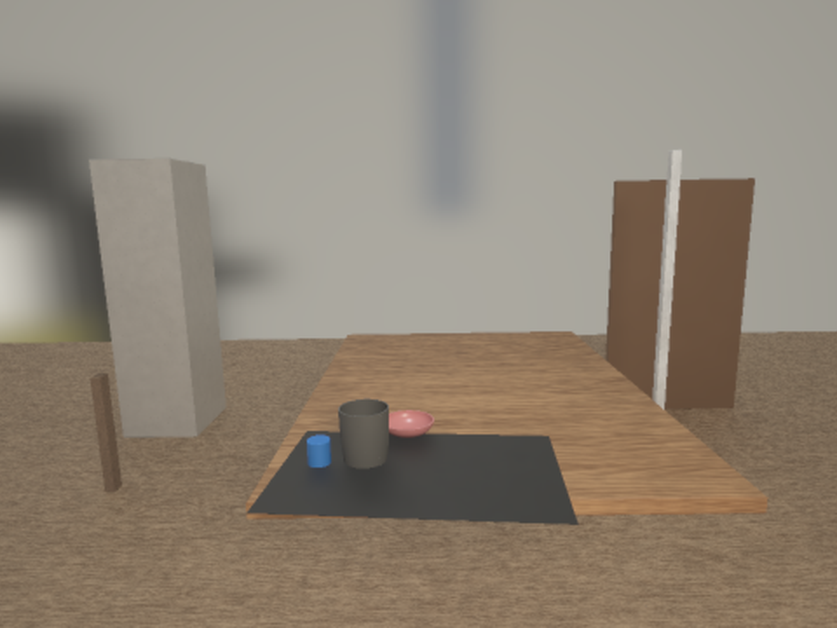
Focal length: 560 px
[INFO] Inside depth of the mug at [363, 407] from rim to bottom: 9.0 centimetres
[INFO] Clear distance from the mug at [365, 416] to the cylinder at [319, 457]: 1.8 centimetres
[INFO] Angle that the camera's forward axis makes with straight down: 79°
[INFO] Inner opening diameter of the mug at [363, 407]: 8.4 centimetres
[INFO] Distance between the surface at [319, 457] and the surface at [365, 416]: 11.5 centimetres
